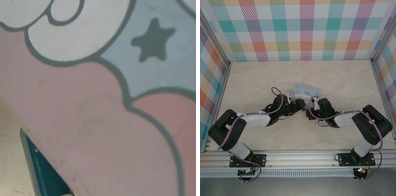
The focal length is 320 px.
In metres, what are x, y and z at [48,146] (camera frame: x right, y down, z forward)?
(-0.007, 0.007, 0.047)

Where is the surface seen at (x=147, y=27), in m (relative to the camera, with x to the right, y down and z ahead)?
(0.006, -0.009, 0.044)

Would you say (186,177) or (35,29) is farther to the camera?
(35,29)

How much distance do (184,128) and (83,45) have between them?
2.1 centimetres

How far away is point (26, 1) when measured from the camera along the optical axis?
0.198 ft

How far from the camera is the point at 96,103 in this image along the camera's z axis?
0.148ft

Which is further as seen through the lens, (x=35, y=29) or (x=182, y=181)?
(x=35, y=29)

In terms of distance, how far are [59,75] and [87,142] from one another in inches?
0.49

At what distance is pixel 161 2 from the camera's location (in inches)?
1.74

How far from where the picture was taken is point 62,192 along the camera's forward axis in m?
0.084

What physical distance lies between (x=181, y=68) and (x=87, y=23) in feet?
0.059

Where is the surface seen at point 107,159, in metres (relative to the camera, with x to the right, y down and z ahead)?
(0.001, 0.008, 0.041)

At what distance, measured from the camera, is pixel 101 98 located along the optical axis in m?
0.045

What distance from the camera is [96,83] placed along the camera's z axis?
4.6 cm

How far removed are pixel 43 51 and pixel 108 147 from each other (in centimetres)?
2.2

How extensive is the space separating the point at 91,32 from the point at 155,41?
0.037 ft

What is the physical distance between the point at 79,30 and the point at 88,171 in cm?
2.2

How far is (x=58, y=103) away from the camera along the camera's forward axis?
0.160 ft

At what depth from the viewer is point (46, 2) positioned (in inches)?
2.26

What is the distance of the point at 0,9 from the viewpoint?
6.4 centimetres
